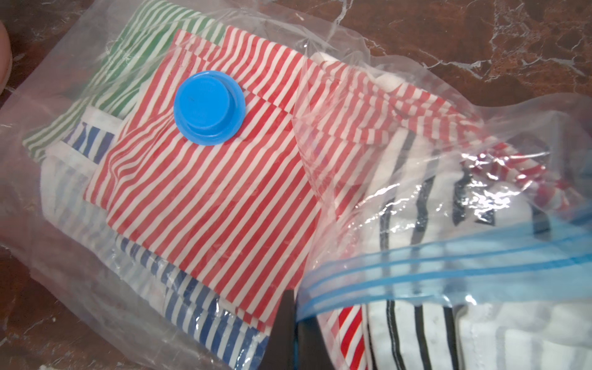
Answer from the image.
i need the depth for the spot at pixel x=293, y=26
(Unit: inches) 8.4
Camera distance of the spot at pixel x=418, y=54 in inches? 7.8
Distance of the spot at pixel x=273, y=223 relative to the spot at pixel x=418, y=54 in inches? 8.0
